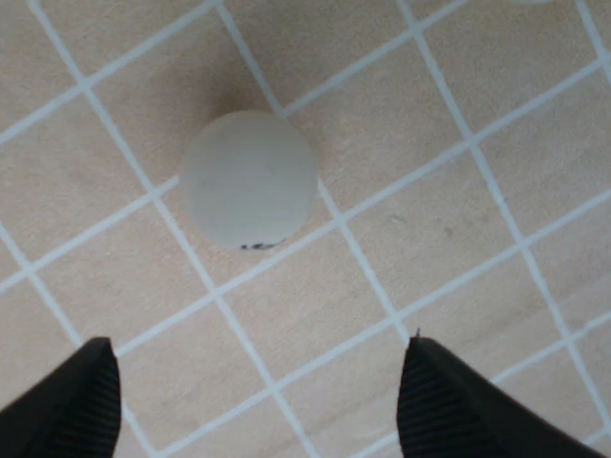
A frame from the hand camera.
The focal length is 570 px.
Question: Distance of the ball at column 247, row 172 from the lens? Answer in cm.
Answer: Close to 15.1 cm.

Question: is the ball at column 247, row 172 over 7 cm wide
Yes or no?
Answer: no

